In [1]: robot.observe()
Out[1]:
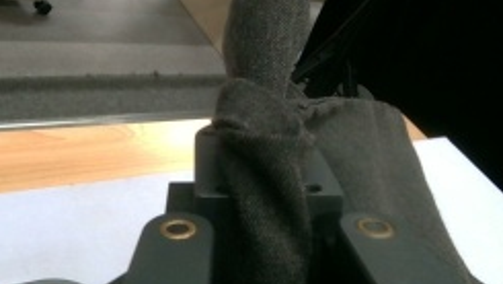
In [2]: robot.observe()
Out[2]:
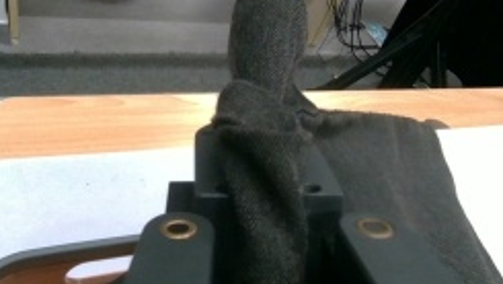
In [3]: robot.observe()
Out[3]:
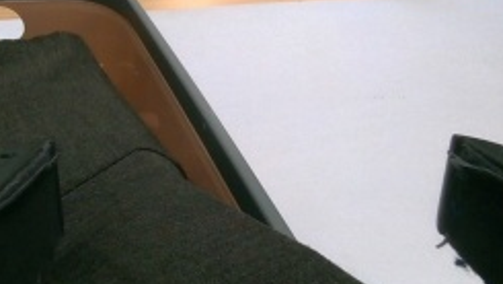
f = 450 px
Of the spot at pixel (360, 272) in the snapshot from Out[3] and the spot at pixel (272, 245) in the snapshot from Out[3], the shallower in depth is the spot at pixel (272, 245) in the snapshot from Out[3].
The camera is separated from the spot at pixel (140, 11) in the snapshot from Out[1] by 6.4 ft.
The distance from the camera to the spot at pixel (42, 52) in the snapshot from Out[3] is 0.7 ft.
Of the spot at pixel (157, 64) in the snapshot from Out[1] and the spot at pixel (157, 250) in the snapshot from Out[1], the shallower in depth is the spot at pixel (157, 250) in the snapshot from Out[1].
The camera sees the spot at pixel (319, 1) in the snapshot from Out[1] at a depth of 6.2 ft.
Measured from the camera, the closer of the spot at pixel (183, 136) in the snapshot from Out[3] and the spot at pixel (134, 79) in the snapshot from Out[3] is the spot at pixel (183, 136) in the snapshot from Out[3].
